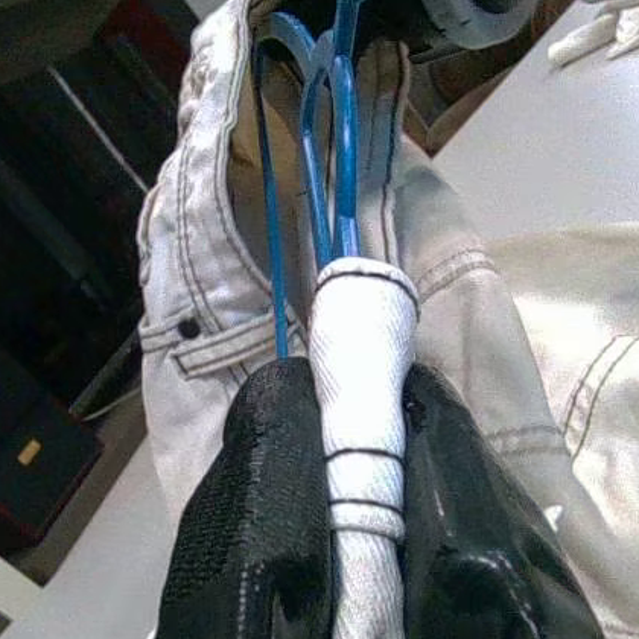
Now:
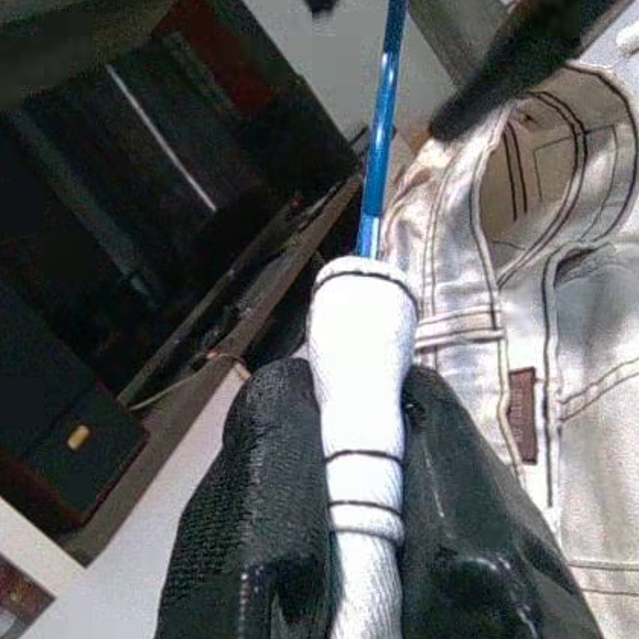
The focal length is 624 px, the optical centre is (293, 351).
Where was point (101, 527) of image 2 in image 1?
[55, 543]
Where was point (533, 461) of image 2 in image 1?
hidden
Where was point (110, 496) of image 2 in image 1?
[64, 511]
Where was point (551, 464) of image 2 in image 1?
hidden
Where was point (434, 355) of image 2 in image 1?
hidden
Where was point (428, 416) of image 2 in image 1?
on the gripper
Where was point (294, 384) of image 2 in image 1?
on the gripper
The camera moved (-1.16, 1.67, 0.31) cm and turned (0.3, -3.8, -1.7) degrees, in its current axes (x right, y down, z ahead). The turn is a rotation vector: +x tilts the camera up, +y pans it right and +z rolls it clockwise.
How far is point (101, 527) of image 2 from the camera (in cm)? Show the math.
Same point in image 1: (55, 543)
Lens distortion: small
Without the rotation = (55, 543) rotated by (-0.3, 3.8, 1.7) degrees = (96, 536)
Shift in y = 536 − 527 = 9 px, too small to triangulate
Estimated depth ≈ 107.8 cm
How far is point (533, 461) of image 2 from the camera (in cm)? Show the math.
Same point in image 1: hidden, so can't triangulate
Estimated depth ≈ 24.0 cm
